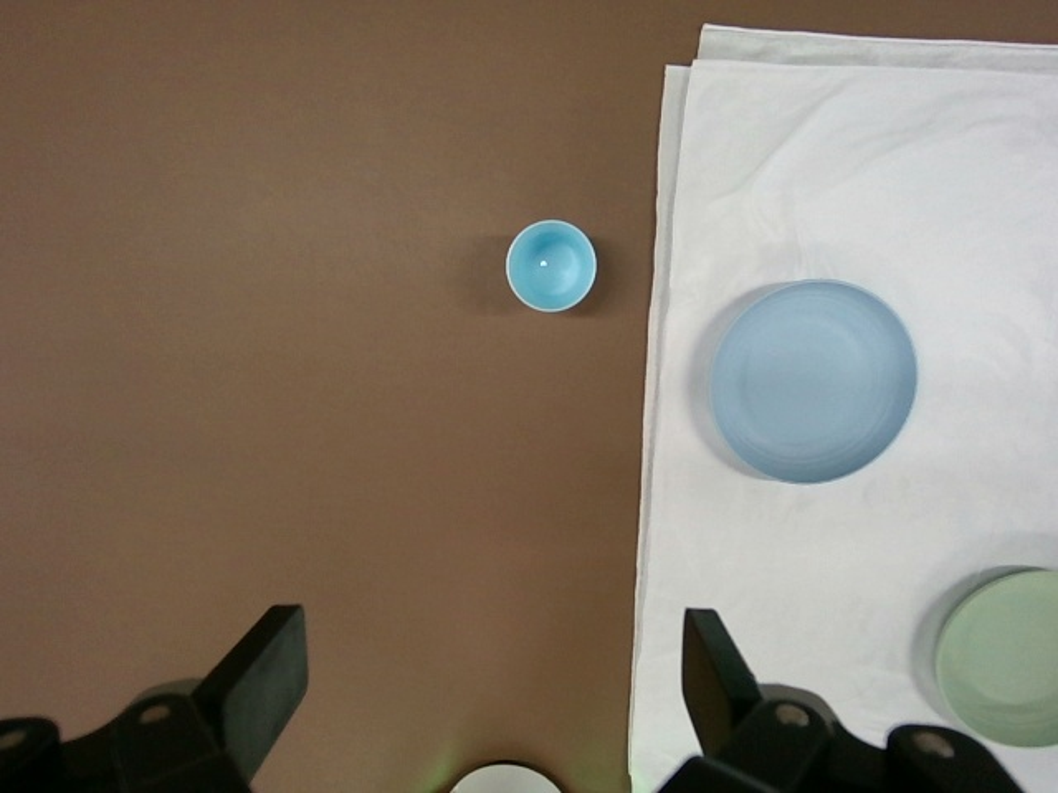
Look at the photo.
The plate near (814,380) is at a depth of 62.3 centimetres.
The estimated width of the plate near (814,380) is 19.7 centimetres.
